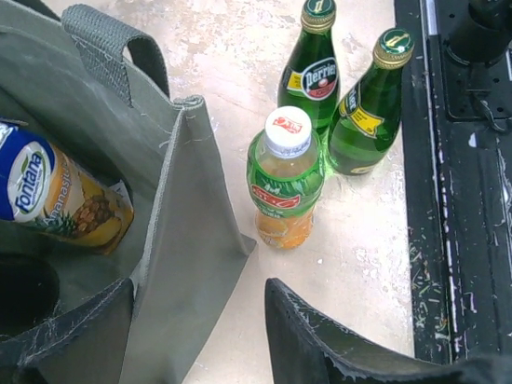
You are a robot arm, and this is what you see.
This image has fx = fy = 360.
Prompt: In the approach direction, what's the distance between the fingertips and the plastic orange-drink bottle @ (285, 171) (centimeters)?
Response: 11.6 centimeters

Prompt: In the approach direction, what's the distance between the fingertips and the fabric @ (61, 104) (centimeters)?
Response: 20.2 centimeters

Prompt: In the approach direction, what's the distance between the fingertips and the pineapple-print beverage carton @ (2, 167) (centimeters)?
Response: 12.7 centimeters

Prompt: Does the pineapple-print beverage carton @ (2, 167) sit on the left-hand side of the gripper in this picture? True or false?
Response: true

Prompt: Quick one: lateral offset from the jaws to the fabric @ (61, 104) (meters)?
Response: 0.124 meters to the left

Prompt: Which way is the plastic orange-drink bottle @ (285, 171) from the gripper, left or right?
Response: right

